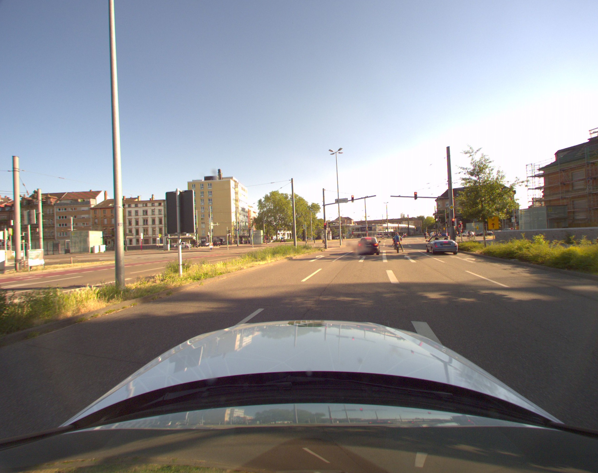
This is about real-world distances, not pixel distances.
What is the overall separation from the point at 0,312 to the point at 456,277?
10.9m

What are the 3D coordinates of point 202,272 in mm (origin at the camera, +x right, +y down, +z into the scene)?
(-4380, 1596, 9710)

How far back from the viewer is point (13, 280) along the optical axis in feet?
33.6

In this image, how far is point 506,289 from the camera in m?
6.11

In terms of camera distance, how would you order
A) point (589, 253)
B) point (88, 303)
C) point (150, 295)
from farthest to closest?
point (589, 253)
point (150, 295)
point (88, 303)

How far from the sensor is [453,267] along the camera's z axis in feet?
33.4

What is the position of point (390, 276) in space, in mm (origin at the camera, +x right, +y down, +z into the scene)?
(3233, 1502, 8292)

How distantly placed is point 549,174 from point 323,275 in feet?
156

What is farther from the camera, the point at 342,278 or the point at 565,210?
the point at 565,210

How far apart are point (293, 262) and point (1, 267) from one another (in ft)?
51.7

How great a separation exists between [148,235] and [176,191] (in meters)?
87.6

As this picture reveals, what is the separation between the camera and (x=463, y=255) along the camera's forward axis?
52.4ft

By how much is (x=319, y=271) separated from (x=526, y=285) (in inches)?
259

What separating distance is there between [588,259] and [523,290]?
14.6 ft

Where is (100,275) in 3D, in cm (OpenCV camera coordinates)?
(-987, 194, 1088)

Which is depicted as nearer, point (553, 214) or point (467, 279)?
point (467, 279)

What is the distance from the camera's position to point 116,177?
20.3 feet

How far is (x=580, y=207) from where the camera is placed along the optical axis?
3202 cm

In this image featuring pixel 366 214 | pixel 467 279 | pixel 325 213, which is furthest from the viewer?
pixel 366 214

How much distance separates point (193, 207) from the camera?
27.7 ft

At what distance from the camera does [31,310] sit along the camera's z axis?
4.04m

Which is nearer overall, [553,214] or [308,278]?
[308,278]

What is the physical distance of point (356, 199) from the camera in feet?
86.6
